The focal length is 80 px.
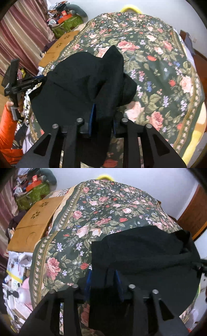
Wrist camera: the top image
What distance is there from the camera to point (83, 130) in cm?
6.7

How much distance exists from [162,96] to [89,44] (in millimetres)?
336

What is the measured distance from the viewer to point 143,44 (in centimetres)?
21.2

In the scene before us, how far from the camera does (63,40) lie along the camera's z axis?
0.657 m

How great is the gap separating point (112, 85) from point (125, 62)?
10.8 centimetres

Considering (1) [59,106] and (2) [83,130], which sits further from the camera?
(1) [59,106]

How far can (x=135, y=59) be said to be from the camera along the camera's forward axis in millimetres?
185

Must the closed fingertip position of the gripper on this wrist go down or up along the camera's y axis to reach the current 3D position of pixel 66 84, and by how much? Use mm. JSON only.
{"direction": "up", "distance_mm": 39}

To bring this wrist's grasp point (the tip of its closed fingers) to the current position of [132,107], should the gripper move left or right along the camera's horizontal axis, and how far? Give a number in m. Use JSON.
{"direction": "right", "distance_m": 0.070}

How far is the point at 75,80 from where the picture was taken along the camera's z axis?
17.4 centimetres

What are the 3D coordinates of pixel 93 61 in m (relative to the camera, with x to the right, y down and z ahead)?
(-0.018, -0.061, 0.194)

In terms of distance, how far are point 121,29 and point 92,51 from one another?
31.4 cm

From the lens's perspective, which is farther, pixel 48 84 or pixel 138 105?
pixel 48 84

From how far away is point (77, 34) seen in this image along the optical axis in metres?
0.523

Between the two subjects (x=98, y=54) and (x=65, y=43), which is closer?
(x=98, y=54)

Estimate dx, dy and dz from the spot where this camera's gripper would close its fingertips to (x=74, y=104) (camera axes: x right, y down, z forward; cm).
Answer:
(-5.4, 0.2, 2.2)

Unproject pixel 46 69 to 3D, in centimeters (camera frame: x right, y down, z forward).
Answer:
(-32.5, -9.9, 38.9)

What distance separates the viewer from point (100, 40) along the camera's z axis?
0.266 metres

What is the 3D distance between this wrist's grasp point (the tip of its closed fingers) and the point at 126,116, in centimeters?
7.0

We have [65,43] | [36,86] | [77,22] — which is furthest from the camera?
[77,22]

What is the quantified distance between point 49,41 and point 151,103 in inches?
76.81

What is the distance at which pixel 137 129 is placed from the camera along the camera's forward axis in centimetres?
6.6

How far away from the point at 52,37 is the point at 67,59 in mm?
1755

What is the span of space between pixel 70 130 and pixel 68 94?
116 millimetres

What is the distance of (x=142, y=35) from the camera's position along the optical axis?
0.757 ft

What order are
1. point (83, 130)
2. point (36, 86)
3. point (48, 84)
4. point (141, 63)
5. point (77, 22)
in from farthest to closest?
point (77, 22) → point (36, 86) → point (48, 84) → point (141, 63) → point (83, 130)

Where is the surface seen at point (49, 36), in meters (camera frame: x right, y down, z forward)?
(-1.151, -1.080, 1.248)
